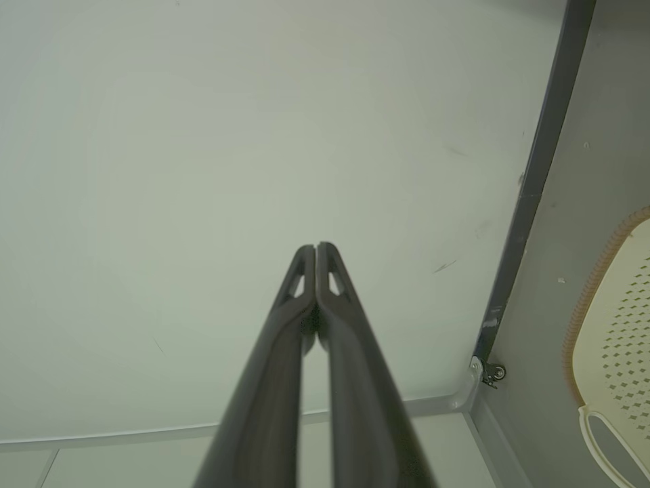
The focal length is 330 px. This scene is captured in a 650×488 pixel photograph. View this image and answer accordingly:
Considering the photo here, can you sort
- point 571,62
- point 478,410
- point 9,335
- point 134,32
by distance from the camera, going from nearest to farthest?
point 134,32 → point 571,62 → point 9,335 → point 478,410

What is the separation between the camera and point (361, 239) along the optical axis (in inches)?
26.56

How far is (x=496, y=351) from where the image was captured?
86.9cm

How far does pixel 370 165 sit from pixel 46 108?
0.504m

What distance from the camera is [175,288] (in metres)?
0.659

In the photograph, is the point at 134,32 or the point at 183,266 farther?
the point at 183,266

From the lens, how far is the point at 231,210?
23.16 inches

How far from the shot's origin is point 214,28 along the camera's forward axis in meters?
0.429

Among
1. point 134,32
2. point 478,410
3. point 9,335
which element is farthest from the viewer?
point 478,410

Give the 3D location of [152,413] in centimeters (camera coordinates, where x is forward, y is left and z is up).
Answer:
(81.8, 44.2, -43.6)

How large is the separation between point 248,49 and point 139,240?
0.377 metres

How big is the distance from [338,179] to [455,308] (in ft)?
1.450

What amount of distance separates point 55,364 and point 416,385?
0.915 meters

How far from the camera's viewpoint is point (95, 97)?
1.467ft

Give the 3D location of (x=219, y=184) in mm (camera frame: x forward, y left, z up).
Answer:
(560, 180, 102)

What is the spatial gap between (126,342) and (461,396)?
884 mm

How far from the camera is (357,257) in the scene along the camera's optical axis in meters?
0.686

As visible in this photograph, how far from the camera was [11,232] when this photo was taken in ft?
1.707

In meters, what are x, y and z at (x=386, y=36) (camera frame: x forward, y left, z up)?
(0.472, -0.088, 0.293)

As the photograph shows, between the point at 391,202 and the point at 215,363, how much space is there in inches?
21.32

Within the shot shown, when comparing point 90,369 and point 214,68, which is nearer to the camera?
point 214,68

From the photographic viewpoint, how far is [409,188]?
62.9 cm
